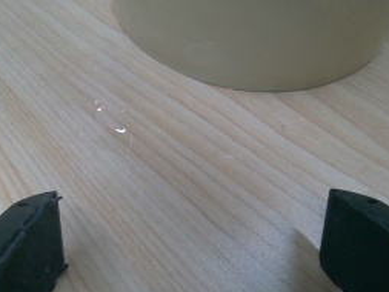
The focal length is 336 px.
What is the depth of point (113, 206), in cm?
11.1
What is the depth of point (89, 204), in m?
0.111
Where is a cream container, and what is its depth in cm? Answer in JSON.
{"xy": [260, 37], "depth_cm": 11.4}
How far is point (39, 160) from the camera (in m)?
0.119
